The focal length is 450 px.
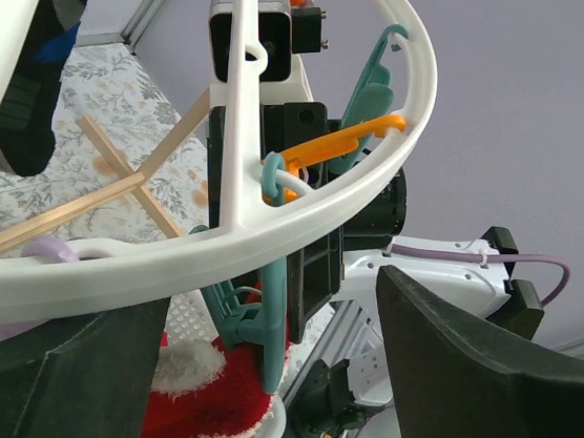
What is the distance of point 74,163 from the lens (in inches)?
26.79

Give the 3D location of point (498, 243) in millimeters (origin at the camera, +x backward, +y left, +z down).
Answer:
(-447, -202, 24)

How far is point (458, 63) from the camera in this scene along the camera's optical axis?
72.9 cm

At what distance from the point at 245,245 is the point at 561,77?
0.73 meters

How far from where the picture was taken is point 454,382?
85 mm

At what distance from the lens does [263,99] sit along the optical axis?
25.6cm

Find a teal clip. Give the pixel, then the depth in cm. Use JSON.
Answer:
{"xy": [271, 318], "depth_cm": 14.9}

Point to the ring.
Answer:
(147,261)

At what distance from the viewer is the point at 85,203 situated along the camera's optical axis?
2.078ft

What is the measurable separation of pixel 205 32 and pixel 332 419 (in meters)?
0.75

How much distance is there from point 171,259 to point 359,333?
0.90 metres

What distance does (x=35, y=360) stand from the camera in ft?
0.23

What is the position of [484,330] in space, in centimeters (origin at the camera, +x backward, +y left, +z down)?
(-9.1, -3.8, 2.2)

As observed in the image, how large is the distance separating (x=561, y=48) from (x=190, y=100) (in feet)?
2.24

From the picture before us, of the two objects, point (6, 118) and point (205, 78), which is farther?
point (205, 78)

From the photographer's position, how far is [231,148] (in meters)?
0.13

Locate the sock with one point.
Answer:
[200,397]

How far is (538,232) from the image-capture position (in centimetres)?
77.9

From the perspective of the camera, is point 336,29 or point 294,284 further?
point 336,29

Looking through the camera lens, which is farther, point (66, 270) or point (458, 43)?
point (458, 43)
